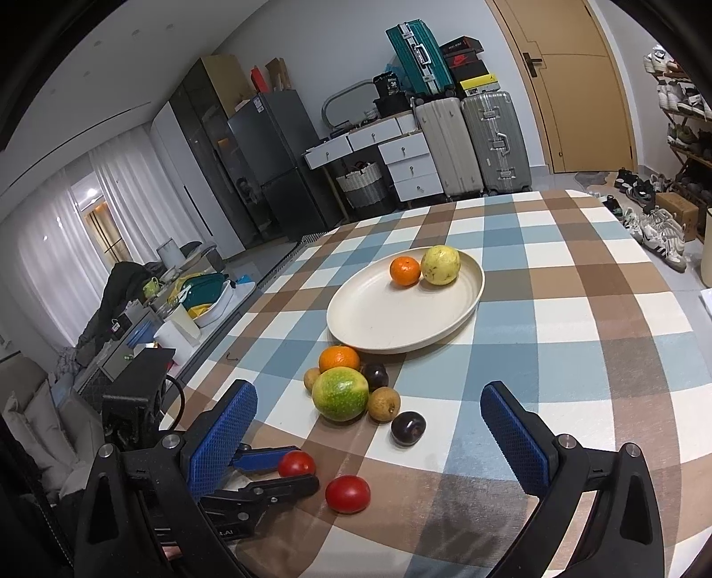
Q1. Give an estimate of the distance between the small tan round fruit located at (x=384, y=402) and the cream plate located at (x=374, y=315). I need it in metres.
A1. 0.16 m.

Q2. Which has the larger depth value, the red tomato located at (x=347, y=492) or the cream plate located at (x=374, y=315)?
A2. The cream plate.

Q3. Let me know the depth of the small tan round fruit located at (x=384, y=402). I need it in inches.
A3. 9 in.

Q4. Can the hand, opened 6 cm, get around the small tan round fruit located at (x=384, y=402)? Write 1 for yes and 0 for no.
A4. 1

